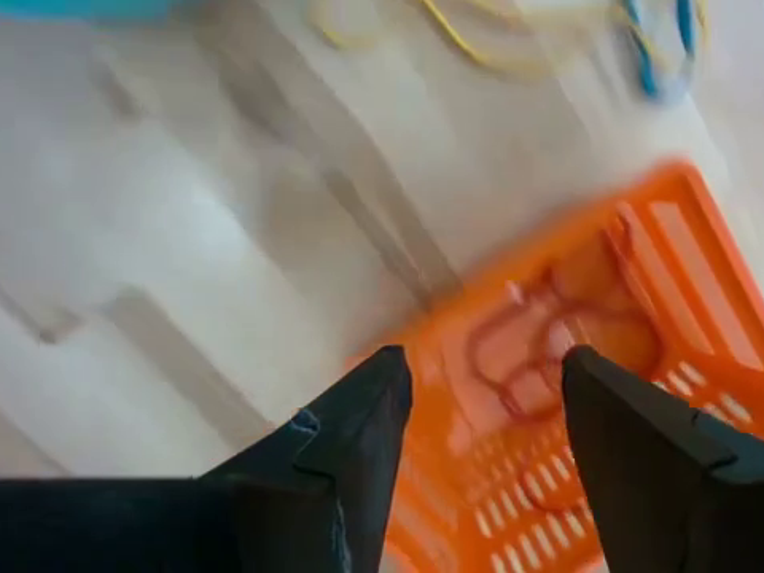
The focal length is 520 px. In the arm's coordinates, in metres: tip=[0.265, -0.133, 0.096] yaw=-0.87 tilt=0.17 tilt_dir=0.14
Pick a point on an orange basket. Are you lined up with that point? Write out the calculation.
Orange basket: pixel (629, 284)
Where the gripper would land: (446, 275)
Offset right in the image ~ 0.079 m
Offset up in the image ~ -0.005 m
Image right, in the arm's axes = (cos(yaw), sin(yaw)) = (cos(-0.87), sin(-0.87)) = (0.645, -0.764)
Image up, in the arm's axes = (-sin(yaw), cos(yaw)) = (0.764, 0.645)
Move = offset right * image right + offset up * image up = 0.079 * (0.645, -0.764) + (-0.005) * (0.764, 0.645) = (0.047, -0.064) m
Goal = tip + move = (0.265, -0.133) + (0.047, -0.064) = (0.312, -0.197) m
Length of the move = sqrt(0.047**2 + (-0.064)**2) = 0.079 m
Lined up (within 0.02 m)? 0.079 >= 0.02, so no
